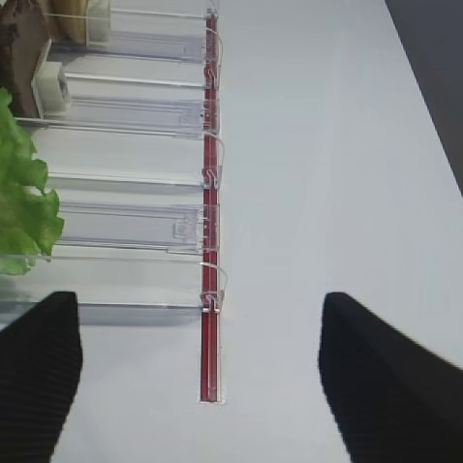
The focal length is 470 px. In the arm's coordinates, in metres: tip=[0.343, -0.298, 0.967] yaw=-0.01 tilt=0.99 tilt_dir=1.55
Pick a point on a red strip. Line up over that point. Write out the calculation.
Red strip: at (209, 291)
Going straight down, the gripper lands at: (193, 441)
Offset right in the image: about 0.009 m
Offset up in the image: about 0.091 m
Image right, in the arm's axes = (cos(yaw), sin(yaw)) = (cos(-0.01), sin(-0.01)) = (1.000, -0.010)
Image up, in the arm's axes = (-sin(yaw), cos(yaw)) = (0.010, 1.000)
Move = offset right * image right + offset up * image up = 0.009 * (1.000, -0.010) + 0.091 * (0.010, 1.000) = (0.010, 0.091) m
New position = tip + move = (0.343, -0.298) + (0.010, 0.091) = (0.353, -0.207) m
Length of the move = sqrt(0.010^2 + 0.091^2) = 0.092 m
Lined up before moving (within 0.02 m)? 0.092 >= 0.02, so no
